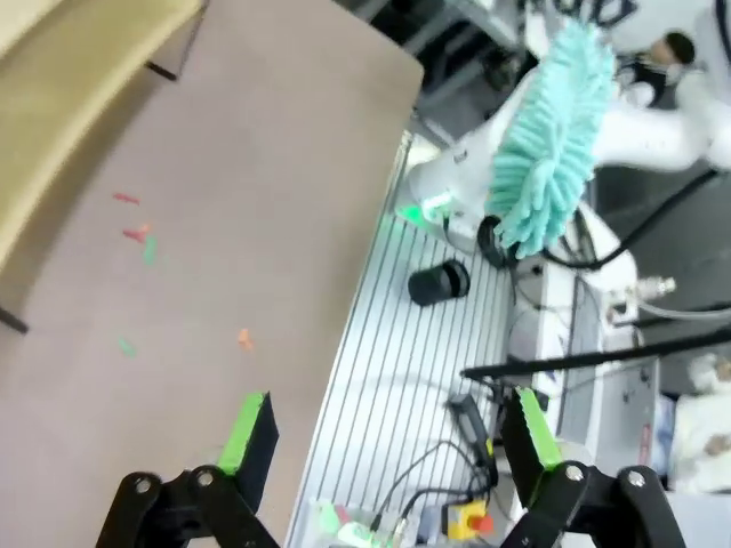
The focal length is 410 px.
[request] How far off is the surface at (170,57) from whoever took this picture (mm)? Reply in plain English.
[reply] The surface at (170,57) appears at a camera distance of 513 millimetres.
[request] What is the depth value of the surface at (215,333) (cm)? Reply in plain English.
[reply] The range from the camera to the surface at (215,333) is 48.8 centimetres.
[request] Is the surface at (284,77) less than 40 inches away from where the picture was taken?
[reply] Yep
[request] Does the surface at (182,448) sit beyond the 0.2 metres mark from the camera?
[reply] Yep
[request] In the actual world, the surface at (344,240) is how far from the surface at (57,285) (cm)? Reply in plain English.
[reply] The direct distance between the surface at (344,240) and the surface at (57,285) works out to 42.4 centimetres.
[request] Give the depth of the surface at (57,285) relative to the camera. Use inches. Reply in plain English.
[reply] In this image, the depth of the surface at (57,285) is roughly 14.8 inches.
